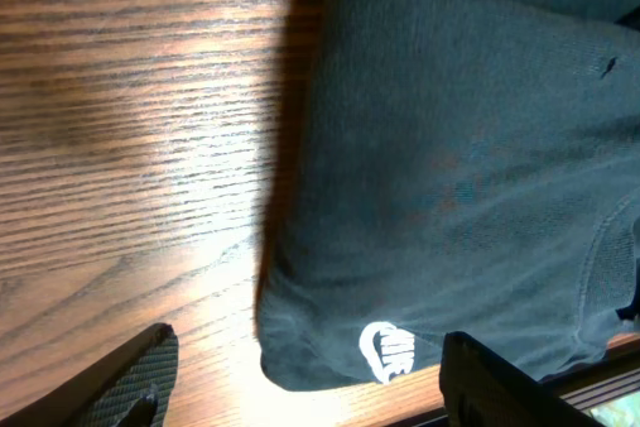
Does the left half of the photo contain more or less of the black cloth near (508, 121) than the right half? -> Less.
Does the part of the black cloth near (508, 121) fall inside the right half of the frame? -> Yes.
